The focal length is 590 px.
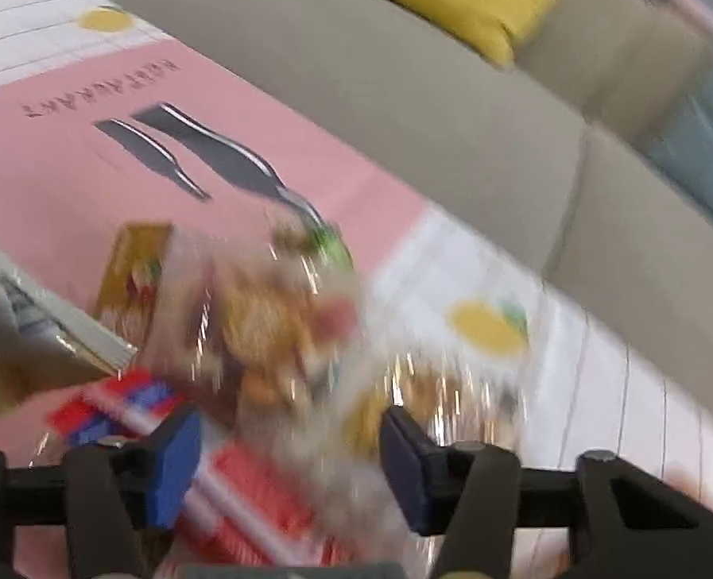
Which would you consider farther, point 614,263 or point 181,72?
point 614,263

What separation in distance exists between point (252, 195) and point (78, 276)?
0.146 meters

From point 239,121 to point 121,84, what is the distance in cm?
10.2

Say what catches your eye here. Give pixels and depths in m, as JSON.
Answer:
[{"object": "blurred red packet", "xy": [254, 496], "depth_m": 0.205}]

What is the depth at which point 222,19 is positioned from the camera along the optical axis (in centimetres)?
59.8

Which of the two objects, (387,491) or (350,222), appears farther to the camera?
(350,222)

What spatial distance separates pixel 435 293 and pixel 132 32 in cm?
36.9

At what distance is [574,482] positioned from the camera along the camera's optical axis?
8.7cm

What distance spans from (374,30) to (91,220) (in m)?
0.552

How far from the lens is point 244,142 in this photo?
1.456ft

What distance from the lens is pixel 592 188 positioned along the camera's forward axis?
73.8cm

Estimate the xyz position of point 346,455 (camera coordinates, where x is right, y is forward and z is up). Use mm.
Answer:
(-4, 268, -77)

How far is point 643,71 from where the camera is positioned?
100.5 cm

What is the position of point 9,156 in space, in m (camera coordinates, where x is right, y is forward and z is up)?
(-0.215, 0.319, 0.083)

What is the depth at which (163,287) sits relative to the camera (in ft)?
0.837

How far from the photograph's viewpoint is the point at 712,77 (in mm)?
902

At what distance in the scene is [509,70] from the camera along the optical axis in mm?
898

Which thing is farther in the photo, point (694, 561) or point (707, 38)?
point (707, 38)
